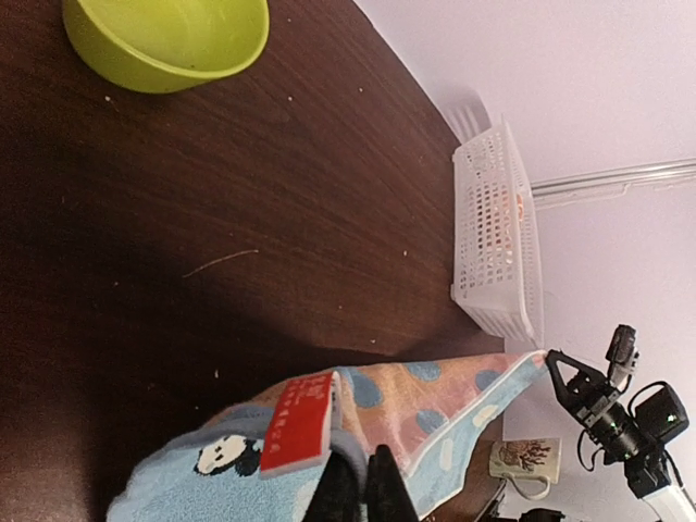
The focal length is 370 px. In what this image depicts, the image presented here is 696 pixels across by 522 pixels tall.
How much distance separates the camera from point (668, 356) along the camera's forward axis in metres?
0.605

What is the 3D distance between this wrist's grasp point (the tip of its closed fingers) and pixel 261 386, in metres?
0.127

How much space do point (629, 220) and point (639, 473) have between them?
2.024ft

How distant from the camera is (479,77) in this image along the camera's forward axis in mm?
513

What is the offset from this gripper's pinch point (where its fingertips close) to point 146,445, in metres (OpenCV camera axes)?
(-0.100, 0.028, 0.046)

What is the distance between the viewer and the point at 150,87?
133mm

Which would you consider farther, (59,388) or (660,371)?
(660,371)

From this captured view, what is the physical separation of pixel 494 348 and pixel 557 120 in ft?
1.539

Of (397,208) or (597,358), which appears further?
(597,358)

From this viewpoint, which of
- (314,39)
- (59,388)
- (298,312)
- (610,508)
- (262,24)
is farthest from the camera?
(610,508)

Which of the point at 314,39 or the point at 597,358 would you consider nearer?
the point at 314,39

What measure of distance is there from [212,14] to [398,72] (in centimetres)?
33.5

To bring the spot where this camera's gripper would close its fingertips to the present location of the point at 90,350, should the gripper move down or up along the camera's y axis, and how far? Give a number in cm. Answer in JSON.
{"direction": "up", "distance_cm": 1.9}

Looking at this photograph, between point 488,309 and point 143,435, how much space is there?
0.416 m

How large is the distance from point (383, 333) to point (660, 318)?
2.416ft

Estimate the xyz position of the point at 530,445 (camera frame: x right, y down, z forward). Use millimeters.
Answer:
(332, 333, 597)

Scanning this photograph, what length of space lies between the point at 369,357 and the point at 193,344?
167 mm

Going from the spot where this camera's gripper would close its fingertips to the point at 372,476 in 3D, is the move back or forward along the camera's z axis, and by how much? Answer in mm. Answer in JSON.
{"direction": "back", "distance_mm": 19}

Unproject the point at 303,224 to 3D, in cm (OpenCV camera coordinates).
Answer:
(-3.8, -3.3, 25.5)

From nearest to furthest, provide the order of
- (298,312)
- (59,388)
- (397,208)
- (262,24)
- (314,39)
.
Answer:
(59,388)
(262,24)
(298,312)
(314,39)
(397,208)

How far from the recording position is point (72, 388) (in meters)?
0.116

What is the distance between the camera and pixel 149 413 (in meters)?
0.144

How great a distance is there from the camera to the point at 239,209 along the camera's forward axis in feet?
0.681

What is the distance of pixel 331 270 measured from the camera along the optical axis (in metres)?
0.276

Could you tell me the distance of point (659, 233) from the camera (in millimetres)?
670

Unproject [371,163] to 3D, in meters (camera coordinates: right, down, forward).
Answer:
(0.014, -0.106, 0.347)

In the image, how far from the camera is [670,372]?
1.943 ft
